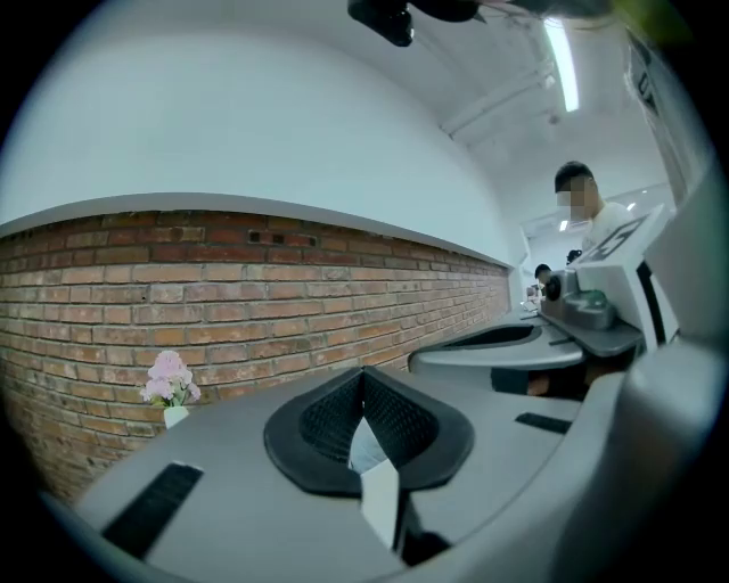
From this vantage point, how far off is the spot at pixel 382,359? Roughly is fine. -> 675 millimetres from the camera.
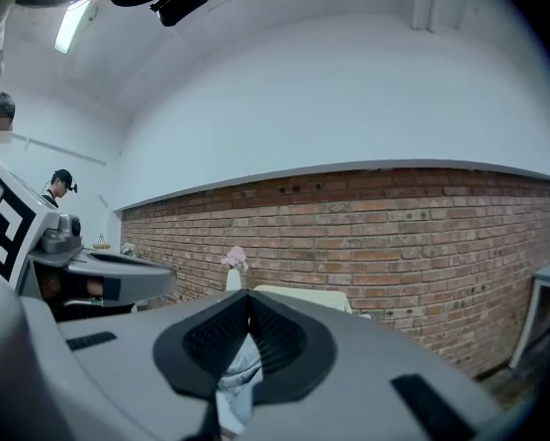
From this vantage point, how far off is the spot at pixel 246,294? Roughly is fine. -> 103 millimetres from the camera.
